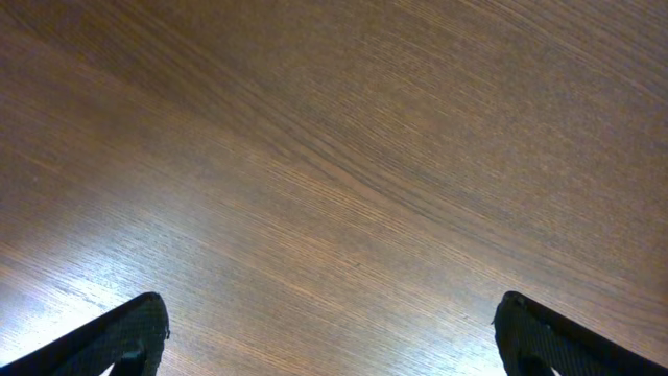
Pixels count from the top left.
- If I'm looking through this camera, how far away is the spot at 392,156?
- 27.8 cm or so.
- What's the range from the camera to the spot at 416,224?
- 28.6 cm.
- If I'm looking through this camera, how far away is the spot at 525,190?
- Roughly 28.0 cm from the viewpoint.
